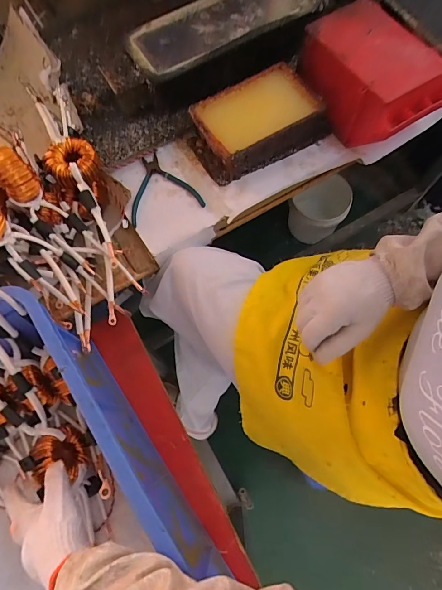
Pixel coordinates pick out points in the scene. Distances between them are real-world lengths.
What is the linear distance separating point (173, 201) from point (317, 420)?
41.4 centimetres

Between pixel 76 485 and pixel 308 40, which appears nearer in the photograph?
pixel 76 485

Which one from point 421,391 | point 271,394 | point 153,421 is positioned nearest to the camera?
point 421,391

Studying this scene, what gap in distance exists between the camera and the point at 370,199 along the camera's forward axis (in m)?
1.377

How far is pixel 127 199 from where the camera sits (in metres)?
0.621

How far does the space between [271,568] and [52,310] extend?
3.410 ft

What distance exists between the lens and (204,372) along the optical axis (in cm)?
72.0

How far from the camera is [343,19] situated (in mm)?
563

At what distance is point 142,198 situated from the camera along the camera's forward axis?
24.41 inches

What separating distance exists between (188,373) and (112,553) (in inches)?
15.88

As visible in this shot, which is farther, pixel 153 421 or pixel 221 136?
pixel 221 136

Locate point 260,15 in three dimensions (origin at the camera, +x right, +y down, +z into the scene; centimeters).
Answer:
(7.0, -49.2, 63.4)

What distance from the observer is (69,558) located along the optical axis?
1.104ft

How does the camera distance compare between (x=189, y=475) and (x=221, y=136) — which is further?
(x=221, y=136)

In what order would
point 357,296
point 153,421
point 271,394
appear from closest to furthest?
point 357,296, point 271,394, point 153,421

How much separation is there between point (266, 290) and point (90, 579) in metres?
0.383

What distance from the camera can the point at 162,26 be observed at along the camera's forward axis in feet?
2.105

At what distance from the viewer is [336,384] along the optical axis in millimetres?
444

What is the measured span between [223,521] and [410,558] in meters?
0.893

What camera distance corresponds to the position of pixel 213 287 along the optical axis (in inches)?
20.69

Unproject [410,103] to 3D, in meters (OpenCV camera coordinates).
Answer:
(0.285, -0.289, 0.542)

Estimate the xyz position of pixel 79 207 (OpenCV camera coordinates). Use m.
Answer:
(-0.241, -0.149, 0.612)

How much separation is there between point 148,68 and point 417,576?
1.455 metres
